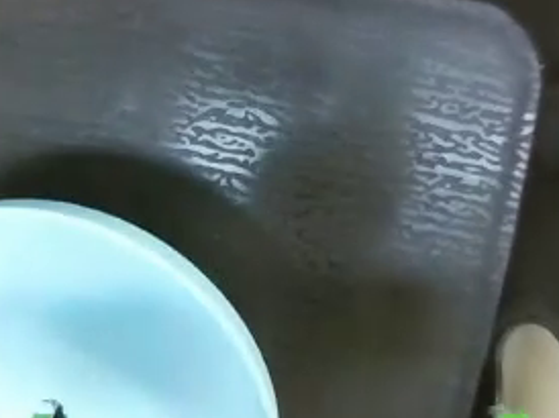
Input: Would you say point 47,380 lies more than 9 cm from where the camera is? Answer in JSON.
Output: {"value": true}
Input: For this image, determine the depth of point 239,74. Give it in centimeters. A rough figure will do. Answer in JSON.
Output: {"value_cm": 19}
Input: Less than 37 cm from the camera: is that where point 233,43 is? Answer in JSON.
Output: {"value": true}
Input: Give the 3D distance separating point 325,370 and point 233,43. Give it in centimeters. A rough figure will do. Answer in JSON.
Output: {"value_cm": 10}
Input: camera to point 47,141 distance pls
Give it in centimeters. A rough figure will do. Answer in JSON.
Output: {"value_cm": 20}
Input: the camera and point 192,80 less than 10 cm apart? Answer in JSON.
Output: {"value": false}
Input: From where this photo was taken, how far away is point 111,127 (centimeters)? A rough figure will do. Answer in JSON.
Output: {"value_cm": 20}
